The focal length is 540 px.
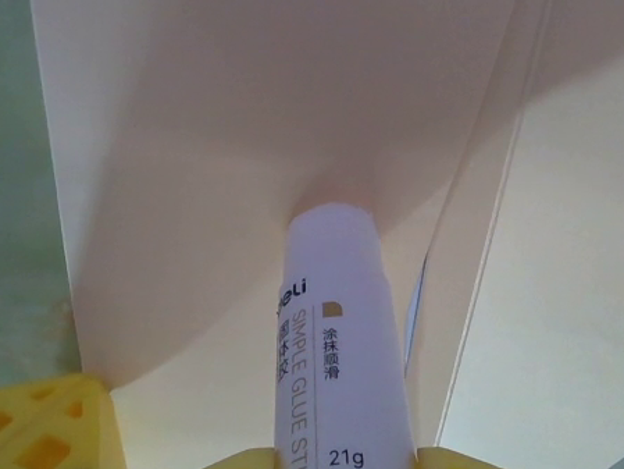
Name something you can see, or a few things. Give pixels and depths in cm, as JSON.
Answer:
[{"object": "white glue stick", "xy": [331, 372], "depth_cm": 9.1}, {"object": "letter", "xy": [417, 309], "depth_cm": 15.1}]

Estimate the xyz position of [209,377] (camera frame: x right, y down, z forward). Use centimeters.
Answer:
(-3.0, 4.2, 15.8)

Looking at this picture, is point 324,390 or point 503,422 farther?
point 503,422

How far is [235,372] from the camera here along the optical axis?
0.514 feet

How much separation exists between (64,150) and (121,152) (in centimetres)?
1.3

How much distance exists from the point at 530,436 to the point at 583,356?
3.4 cm

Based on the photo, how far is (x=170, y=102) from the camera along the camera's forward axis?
0.414ft

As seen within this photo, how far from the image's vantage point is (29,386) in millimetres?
148

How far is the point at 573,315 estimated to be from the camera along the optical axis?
0.15 m

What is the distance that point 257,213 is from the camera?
0.450 feet

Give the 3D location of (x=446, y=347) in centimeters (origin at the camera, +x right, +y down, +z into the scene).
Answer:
(4.0, 3.3, 15.7)

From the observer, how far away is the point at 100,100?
12.6 cm

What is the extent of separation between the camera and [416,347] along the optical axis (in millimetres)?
157

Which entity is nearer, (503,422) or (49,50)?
(49,50)

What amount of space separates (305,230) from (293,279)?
0.02 m

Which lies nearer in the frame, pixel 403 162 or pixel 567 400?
pixel 403 162

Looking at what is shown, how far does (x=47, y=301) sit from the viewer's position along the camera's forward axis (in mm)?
148

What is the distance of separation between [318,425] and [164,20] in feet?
0.29
